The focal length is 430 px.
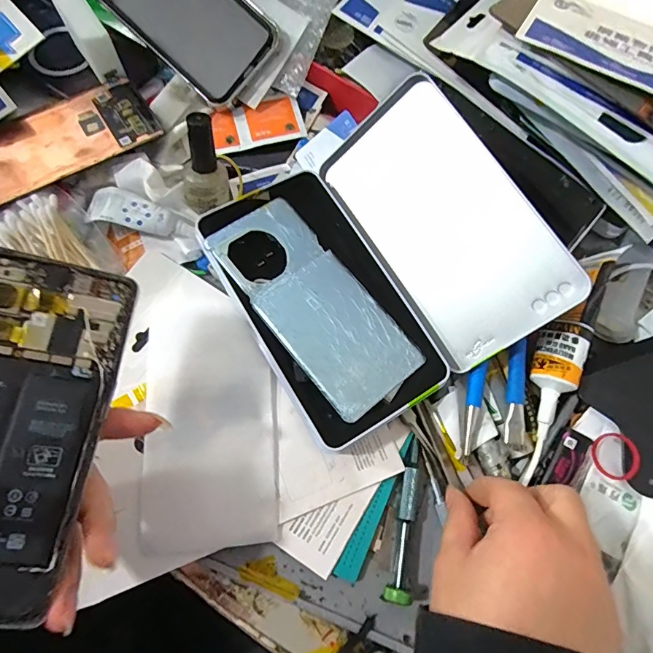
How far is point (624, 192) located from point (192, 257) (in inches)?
12.49

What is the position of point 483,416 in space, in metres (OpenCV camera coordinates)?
(0.110, 0.063, 0.298)

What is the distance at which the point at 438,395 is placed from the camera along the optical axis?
0.301 metres

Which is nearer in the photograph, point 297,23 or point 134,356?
point 134,356

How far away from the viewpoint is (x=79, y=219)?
0.317 meters

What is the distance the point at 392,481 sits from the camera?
0.948ft

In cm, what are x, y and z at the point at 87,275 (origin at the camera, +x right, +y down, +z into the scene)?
(-12.3, -2.6, 22.1)

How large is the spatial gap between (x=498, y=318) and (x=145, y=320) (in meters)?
0.249

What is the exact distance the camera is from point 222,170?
1.051ft

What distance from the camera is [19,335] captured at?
0.682 feet

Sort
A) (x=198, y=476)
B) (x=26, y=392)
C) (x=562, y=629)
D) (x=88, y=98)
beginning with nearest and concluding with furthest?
(x=562, y=629) < (x=26, y=392) < (x=198, y=476) < (x=88, y=98)

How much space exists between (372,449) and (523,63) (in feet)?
0.942

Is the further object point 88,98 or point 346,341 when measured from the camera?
point 88,98

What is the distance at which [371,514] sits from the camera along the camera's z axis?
0.926 feet

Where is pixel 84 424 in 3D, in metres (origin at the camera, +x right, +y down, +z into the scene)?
(-0.116, 0.047, 0.205)

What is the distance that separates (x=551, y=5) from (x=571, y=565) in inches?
14.55

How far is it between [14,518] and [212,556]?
12.1cm

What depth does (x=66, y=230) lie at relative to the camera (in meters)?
0.311

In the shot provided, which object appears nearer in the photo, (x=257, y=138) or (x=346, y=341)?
(x=346, y=341)

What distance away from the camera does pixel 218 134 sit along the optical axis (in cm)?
35.2

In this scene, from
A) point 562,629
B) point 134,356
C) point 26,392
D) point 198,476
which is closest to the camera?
point 562,629

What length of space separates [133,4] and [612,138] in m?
0.398

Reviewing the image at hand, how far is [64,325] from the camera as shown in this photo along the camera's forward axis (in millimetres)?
215
